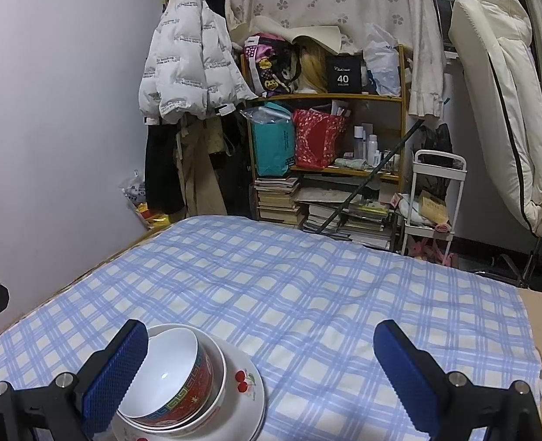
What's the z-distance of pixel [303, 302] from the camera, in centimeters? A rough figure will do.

About 41 cm.

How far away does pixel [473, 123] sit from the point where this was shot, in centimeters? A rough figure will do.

92 cm.

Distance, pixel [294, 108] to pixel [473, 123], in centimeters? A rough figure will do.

Approximately 85 cm.

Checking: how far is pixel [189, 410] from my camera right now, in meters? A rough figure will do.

The depth is 0.18 m.

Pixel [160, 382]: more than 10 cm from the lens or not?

yes

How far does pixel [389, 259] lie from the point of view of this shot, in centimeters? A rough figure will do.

That's 50 cm.

